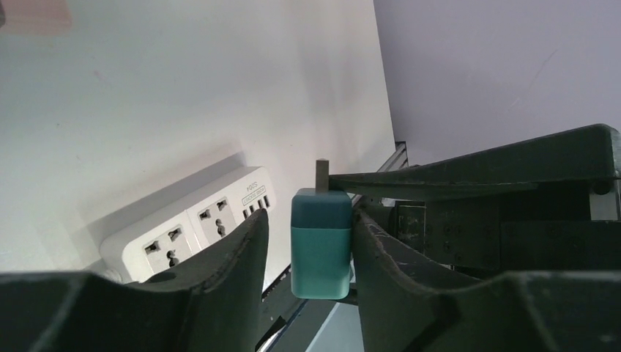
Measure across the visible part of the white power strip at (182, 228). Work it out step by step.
True span ~ 15.8 cm
Edge pixels: (108, 268), (270, 182)
Span in the image = sqrt((270 - 108)**2 + (268 - 182)**2) = 183 px
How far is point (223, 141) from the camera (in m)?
0.318
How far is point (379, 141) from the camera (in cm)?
66.4
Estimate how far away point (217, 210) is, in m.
0.273
